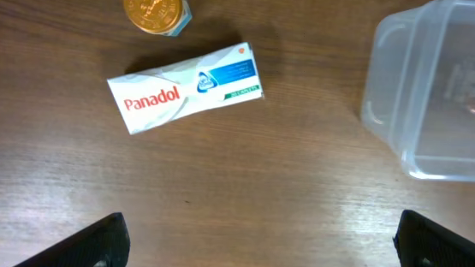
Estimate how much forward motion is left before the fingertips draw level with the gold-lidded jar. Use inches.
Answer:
5.5 in
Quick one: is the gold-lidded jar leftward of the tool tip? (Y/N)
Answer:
Y
